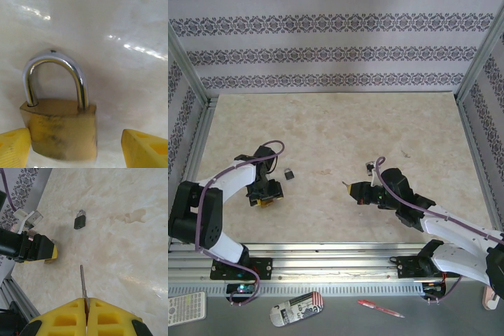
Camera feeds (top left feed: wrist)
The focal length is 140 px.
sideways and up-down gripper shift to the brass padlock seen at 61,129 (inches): left 0.3, up 0.5
